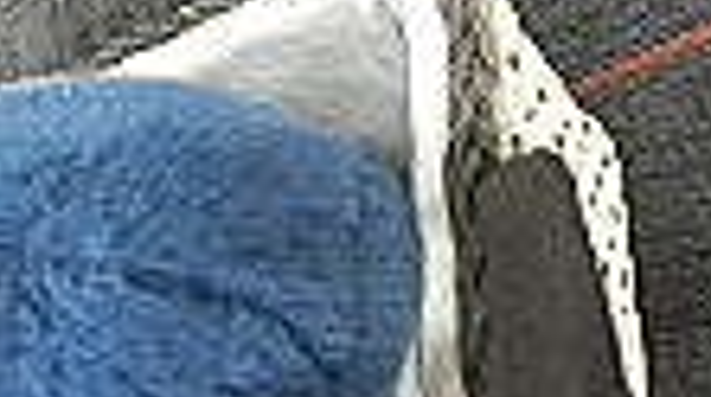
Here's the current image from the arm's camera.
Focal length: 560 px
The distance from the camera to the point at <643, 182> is thirty-four centimetres.
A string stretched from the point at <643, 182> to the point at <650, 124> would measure four centimetres.
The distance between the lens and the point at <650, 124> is thirty-four centimetres.
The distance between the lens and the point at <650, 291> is thirty-four centimetres.
